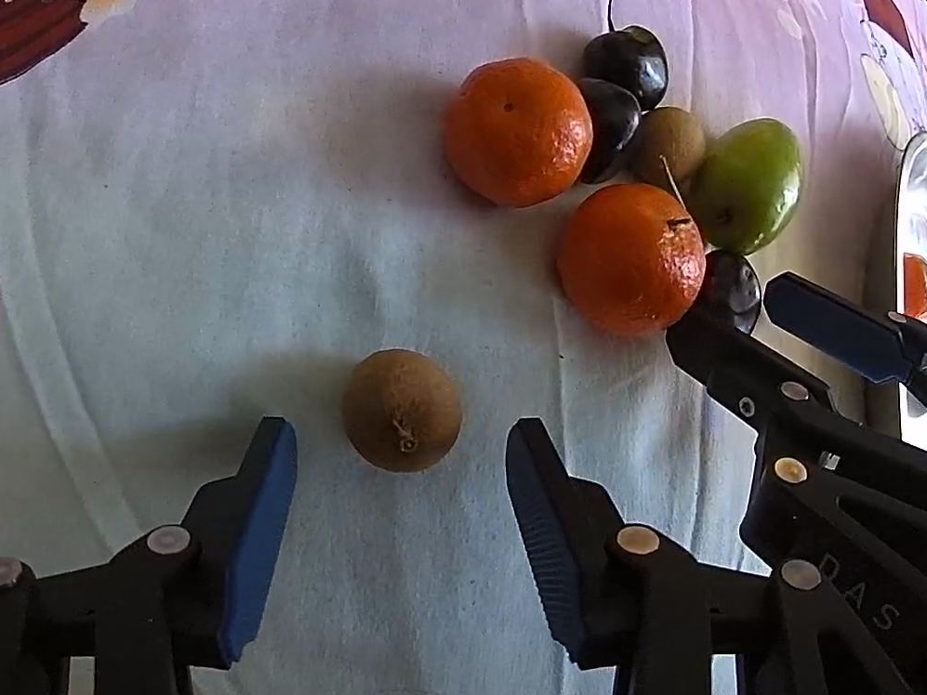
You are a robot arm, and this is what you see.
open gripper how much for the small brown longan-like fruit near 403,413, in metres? 0.026 m
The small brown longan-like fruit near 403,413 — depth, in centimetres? 11.5 cm
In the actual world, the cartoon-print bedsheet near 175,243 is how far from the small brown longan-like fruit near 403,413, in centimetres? 6.4 cm
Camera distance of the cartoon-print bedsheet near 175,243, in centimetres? 12.5 cm
